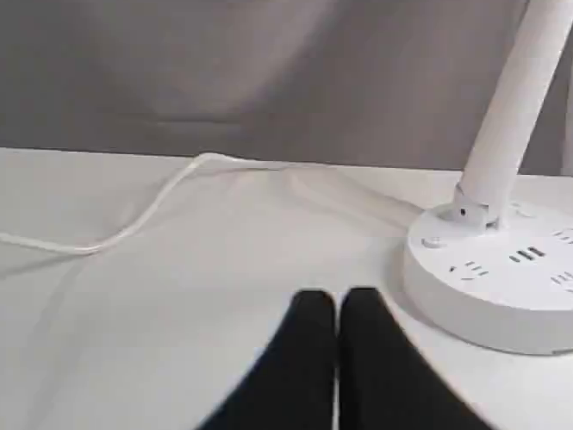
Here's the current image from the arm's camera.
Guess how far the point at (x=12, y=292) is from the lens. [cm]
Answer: 51.9 cm
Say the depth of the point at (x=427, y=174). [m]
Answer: 0.692 m
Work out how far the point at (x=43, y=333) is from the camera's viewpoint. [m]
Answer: 0.480 m
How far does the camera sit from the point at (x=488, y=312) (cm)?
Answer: 46.1 cm
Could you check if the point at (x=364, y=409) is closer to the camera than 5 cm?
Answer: Nope
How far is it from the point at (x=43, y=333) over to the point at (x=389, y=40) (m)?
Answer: 1.038 m
